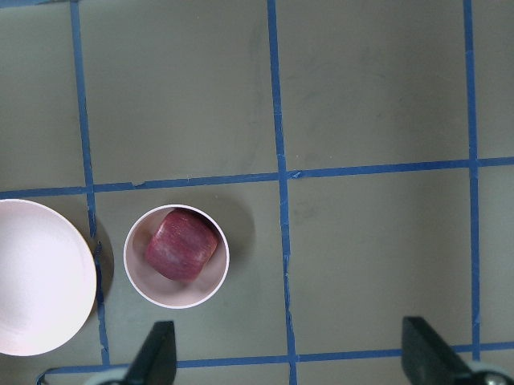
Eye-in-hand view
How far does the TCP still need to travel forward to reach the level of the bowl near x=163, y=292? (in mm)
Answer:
274 millimeters
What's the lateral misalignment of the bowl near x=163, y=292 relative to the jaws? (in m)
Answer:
Left: 0.128 meters
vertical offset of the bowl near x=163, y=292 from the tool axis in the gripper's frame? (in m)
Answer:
Down: 0.089 meters
